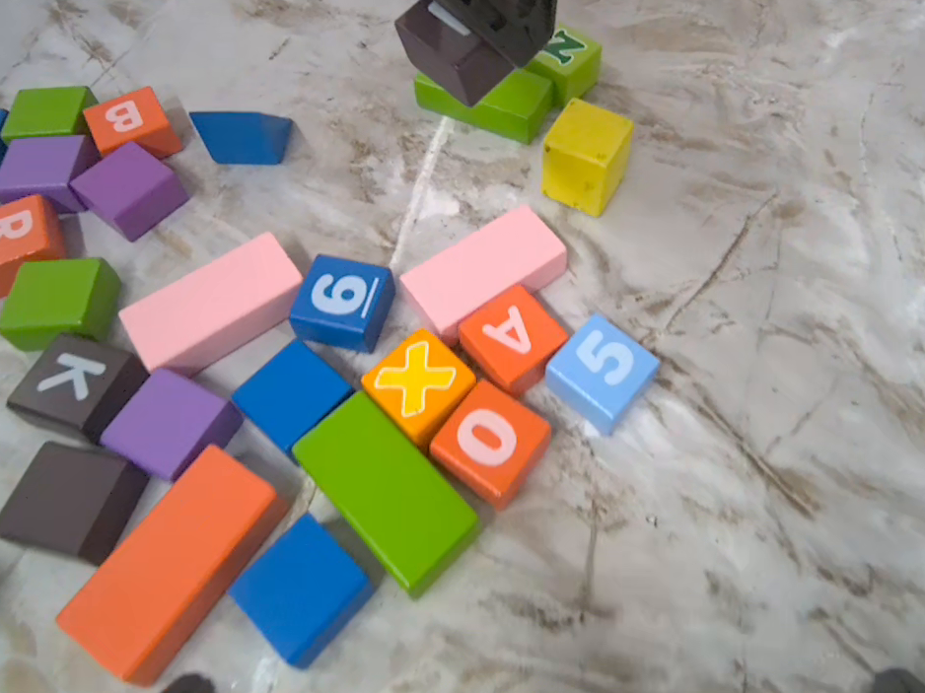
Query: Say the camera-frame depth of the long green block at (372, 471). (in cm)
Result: 21.1
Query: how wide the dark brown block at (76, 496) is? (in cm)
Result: 3.4
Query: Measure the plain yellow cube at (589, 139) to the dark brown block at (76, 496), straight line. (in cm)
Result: 21.2
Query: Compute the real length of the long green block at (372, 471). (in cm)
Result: 6.1
